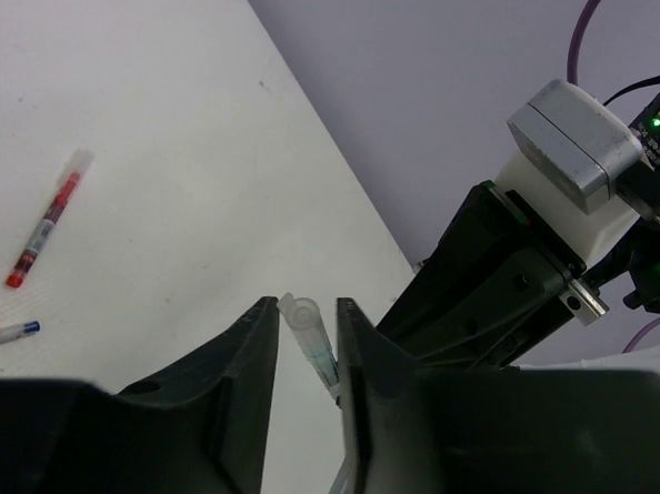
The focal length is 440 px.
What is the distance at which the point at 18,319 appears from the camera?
0.989ft

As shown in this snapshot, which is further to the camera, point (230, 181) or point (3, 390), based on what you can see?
point (230, 181)

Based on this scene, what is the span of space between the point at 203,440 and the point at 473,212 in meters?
0.17

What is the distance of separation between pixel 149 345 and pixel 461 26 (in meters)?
0.63

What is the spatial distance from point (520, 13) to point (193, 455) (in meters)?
0.74

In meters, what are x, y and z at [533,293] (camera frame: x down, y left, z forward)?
(0.020, -0.086, 0.182)

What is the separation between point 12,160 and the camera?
340 millimetres

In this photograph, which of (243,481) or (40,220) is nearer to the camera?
(243,481)

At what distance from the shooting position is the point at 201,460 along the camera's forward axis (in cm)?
6.0

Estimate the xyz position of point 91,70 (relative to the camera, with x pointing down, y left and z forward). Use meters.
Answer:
(-0.177, 0.239, 0.431)

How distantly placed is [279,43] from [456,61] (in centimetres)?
31.2

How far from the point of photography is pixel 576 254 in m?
0.19

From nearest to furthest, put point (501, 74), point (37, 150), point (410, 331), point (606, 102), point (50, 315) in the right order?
point (410, 331) < point (50, 315) < point (37, 150) < point (606, 102) < point (501, 74)

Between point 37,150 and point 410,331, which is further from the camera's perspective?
point 37,150

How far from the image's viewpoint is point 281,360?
0.48 metres

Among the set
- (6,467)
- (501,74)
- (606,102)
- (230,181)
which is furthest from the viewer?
(501,74)

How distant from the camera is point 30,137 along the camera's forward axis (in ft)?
1.18

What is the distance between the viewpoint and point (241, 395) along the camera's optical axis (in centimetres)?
8.6

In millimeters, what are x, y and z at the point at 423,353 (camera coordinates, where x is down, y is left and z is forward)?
(52, -46, 213)

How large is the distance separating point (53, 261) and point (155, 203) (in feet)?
0.38

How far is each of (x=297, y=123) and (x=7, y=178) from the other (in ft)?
1.43

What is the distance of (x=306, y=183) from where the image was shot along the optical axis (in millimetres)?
646

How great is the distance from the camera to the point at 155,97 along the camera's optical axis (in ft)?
1.58
